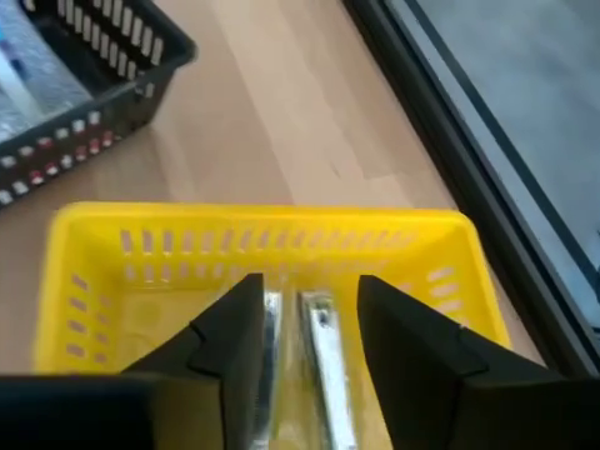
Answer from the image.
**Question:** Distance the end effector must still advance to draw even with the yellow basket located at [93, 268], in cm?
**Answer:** 2.7 cm

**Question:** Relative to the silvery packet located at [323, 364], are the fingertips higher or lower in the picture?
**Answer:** higher

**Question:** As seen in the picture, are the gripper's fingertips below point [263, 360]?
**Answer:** no

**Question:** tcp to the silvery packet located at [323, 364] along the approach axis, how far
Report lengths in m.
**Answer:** 0.041 m

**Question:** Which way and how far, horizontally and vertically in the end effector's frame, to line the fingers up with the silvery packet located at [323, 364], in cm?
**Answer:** right by 0.9 cm; down by 5.8 cm

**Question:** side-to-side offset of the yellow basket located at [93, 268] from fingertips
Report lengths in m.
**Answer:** left by 0.073 m

